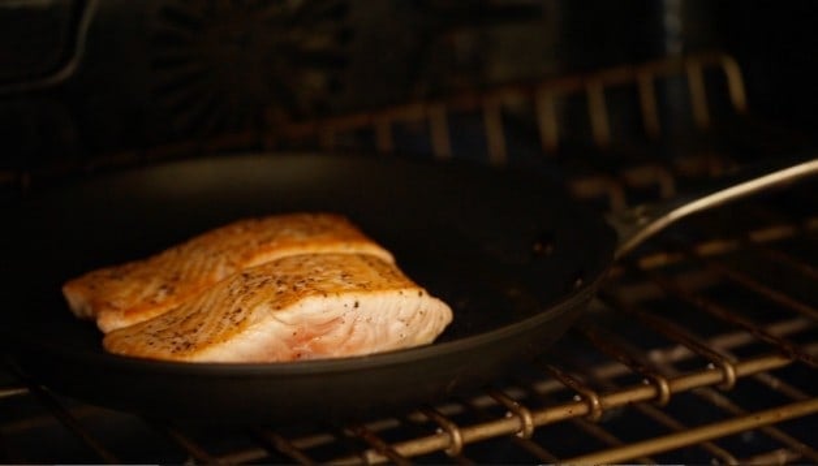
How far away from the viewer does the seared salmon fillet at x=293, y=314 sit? approx. 71 centimetres
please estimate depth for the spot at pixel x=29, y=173 approx. 89 centimetres
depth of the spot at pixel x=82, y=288 approx. 76 centimetres
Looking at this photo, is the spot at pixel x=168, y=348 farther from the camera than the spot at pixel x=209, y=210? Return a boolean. false
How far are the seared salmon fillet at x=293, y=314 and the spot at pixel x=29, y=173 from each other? approx. 24 centimetres
